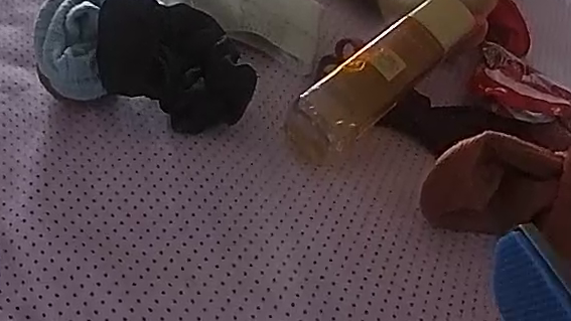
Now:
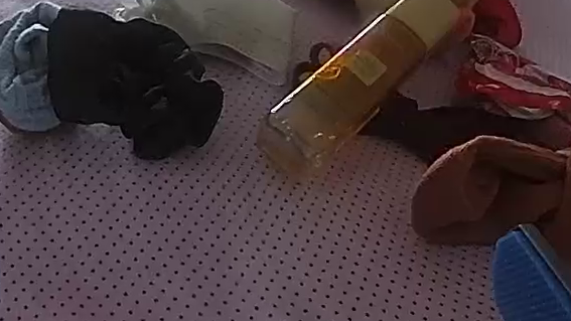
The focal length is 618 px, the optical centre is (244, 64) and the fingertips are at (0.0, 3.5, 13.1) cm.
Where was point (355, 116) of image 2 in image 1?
[374, 107]
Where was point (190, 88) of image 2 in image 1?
[227, 71]
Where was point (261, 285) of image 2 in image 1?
[283, 252]
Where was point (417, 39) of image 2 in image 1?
[435, 42]
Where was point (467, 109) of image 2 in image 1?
[476, 109]
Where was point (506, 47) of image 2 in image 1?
[514, 56]
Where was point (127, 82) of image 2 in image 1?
[169, 61]
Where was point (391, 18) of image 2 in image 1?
[412, 20]
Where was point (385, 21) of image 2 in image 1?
[406, 23]
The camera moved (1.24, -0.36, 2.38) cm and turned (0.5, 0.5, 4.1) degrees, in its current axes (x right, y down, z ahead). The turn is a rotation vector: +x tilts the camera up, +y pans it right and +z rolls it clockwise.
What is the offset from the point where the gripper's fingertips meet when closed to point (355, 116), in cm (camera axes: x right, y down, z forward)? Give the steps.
Match in image 1: (374, 107)
Lens distortion: too large to triangulate
Depth ≈ 25.0 cm
Right of the camera = (x - centre x) · depth / focal length = (355 - 244) · 25.0 / 618 = 4.5 cm
Down from the camera = (y - centre y) · depth / focal length = (116 - 64) · 25.0 / 618 = 2.1 cm
Offset = (right, down, depth) - fingertips = (4.5, 2.1, 25.0) - (0.0, 3.5, 13.1) = (4.5, -1.4, 11.9) cm
Between the fingers? no
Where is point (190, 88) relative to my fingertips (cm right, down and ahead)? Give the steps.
Match in image 1: (227, 71)
Lens distortion: small
With the camera's turn undone = (227, 71) rotated by (-0.5, -0.5, -4.1) degrees = (222, 78)
Shift in x = 222 - 190 = 32 px
Pixels from centre = 222 - 244 = -22 px
Depth = (focal length · move right - pixels from centre · move ahead) / shift = (618 · 1.24 - (-22) · 2.38) / 32 = (766.32 - (-52.36)) / 32 = 818.68 / 32 = 25.6 cm
Right of the camera = (x - centre x) · depth / focal length = (190 - 244) · 25.6 / 618 = -2.2 cm
Down from the camera = (y - centre y) · depth / focal length = (88 - 64) · 25.6 / 618 = 1.0 cm
Offset = (right, down, depth) - fingertips = (-2.2, 1.0, 25.6) - (0.0, 3.5, 13.1) = (-2.2, -2.5, 12.5) cm
Between the fingers? no
